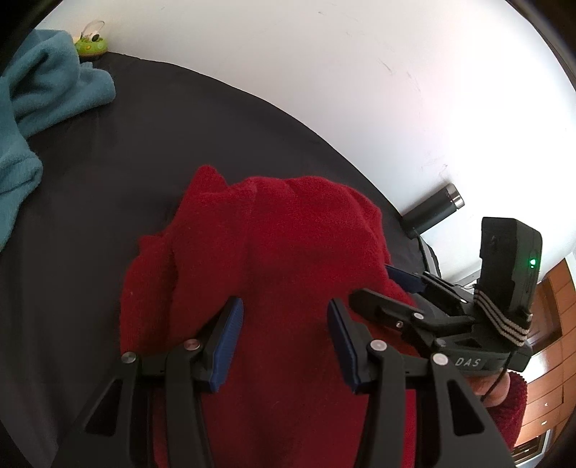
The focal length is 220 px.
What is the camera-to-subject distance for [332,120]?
34.6cm

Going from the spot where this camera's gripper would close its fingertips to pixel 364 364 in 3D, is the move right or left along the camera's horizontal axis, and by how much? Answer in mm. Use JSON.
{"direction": "right", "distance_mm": 30}

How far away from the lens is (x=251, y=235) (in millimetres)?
131

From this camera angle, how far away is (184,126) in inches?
7.50

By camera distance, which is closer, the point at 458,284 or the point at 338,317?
the point at 338,317

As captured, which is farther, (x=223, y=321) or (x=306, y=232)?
(x=306, y=232)

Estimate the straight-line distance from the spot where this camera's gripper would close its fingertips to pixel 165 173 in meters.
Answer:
0.133

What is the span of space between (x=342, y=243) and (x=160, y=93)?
270 millimetres

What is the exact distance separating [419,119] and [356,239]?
14.62 inches

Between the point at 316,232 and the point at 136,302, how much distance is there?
11.7 cm

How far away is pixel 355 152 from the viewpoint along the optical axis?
40.4cm

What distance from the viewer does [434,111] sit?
297 millimetres

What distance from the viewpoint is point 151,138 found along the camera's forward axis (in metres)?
0.157

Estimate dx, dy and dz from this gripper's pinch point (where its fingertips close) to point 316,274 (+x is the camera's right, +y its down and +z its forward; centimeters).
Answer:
(2.1, -1.7, 0.2)

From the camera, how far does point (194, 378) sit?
0.063 metres

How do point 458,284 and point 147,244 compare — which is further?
point 458,284

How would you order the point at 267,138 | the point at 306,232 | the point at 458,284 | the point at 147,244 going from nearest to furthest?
the point at 147,244 < the point at 306,232 < the point at 267,138 < the point at 458,284

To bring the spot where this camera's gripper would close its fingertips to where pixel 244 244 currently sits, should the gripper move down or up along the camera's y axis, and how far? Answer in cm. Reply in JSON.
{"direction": "up", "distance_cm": 3.5}

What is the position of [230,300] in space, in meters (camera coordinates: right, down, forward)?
(-0.027, 0.029, 0.109)

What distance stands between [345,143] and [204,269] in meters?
0.384

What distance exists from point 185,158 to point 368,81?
0.318 meters

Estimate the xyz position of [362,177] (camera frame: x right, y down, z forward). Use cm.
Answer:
(17.3, -14.9, 44.4)

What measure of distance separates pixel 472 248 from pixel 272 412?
1042 mm

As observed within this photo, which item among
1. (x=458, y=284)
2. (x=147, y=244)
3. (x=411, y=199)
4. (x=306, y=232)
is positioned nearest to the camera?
(x=147, y=244)

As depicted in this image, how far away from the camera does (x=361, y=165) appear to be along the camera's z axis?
1.412 feet

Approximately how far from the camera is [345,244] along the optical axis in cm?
14.2

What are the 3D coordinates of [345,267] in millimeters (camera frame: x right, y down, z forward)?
(40, 14, 137)
